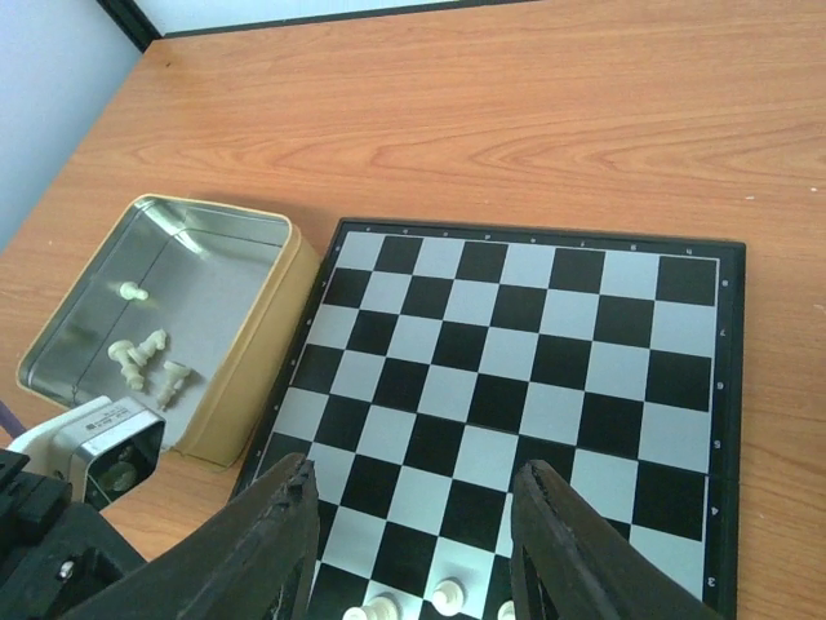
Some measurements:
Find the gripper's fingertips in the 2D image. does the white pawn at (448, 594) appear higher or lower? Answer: lower
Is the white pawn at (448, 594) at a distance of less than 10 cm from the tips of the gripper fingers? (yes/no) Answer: no
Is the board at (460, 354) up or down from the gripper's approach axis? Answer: down
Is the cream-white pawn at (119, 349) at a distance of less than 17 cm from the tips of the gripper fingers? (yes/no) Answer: no
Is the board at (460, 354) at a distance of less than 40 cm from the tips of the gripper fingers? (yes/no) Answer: yes
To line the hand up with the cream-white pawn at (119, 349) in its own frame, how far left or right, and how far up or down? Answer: 24.2 cm to the left / 14.5 cm down
